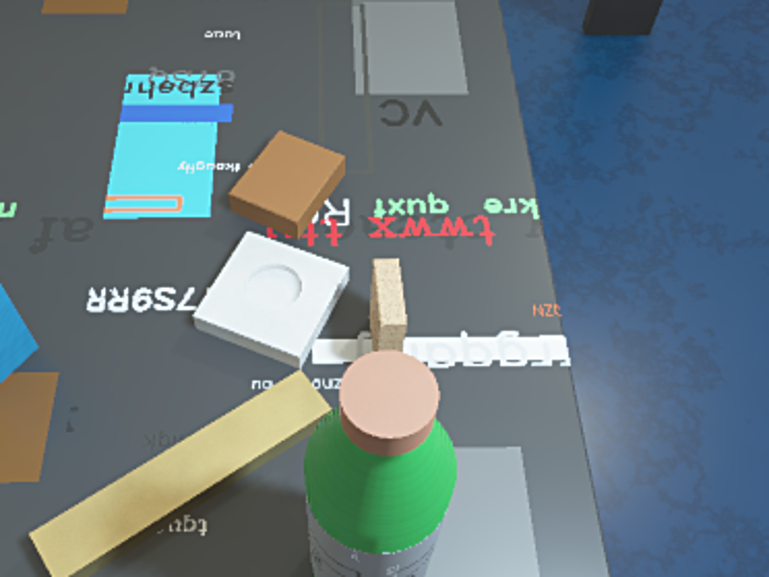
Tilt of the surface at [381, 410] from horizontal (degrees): 0 degrees
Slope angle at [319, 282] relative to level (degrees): 0 degrees
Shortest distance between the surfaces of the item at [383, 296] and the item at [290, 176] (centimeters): 7.1 cm
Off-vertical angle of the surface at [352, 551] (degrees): 0 degrees
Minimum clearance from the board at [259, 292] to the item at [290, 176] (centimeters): 1.5 cm
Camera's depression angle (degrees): 54 degrees
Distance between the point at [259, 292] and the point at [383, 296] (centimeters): 9.1 cm
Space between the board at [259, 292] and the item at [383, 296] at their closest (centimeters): 2.2 cm
